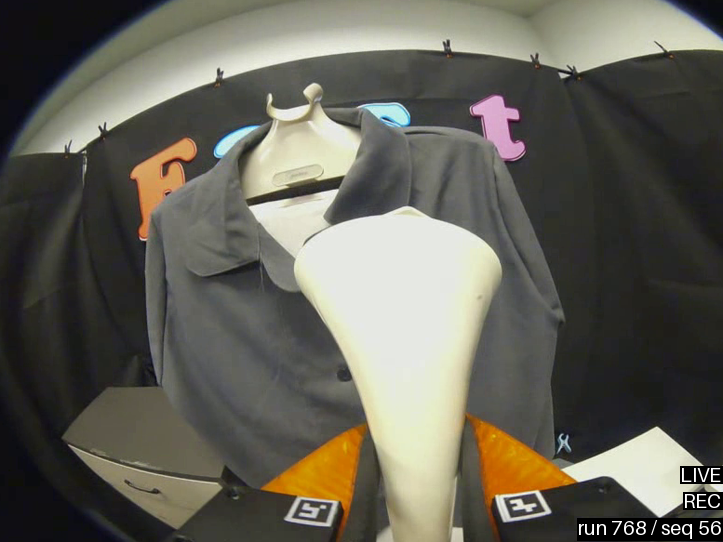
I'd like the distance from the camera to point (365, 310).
Roughly 12.3cm

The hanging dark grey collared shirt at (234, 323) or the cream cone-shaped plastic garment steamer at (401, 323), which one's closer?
The cream cone-shaped plastic garment steamer

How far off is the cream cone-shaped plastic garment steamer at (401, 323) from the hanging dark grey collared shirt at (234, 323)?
Roughly 21.9cm

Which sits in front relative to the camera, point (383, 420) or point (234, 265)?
Point (383, 420)

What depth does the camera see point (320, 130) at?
Roughly 28.5cm

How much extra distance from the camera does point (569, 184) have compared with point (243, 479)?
Roughly 63.0cm

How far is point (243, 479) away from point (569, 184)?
Roughly 135.0cm

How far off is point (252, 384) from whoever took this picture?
Roughly 28.1cm

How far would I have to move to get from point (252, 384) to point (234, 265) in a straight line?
Roughly 14.1cm

